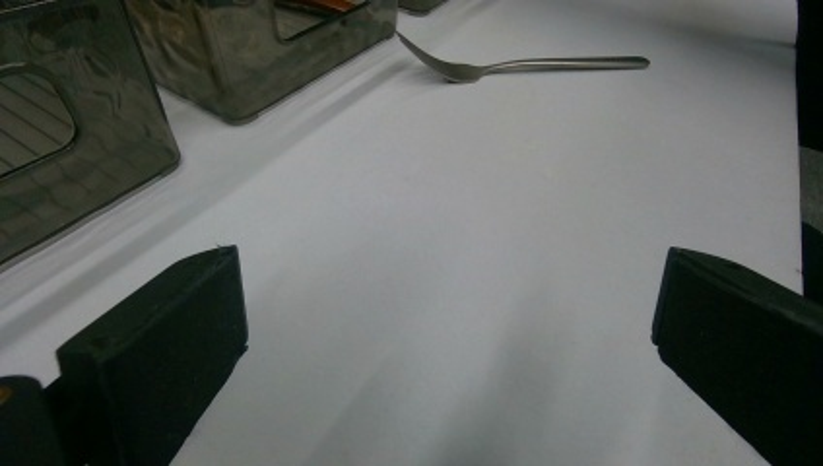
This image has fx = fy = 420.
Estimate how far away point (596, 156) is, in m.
0.229
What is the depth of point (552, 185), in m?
0.210
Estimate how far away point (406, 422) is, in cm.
13.1
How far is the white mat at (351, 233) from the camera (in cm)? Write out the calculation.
Real size ≈ 32.5 cm
Edges: (68, 233), (798, 233)
Apparent size = 798 - 68 = 730 px
Distance = focal length × real size / apparent size = 420 × 32.5 / 730 = 18.7 cm
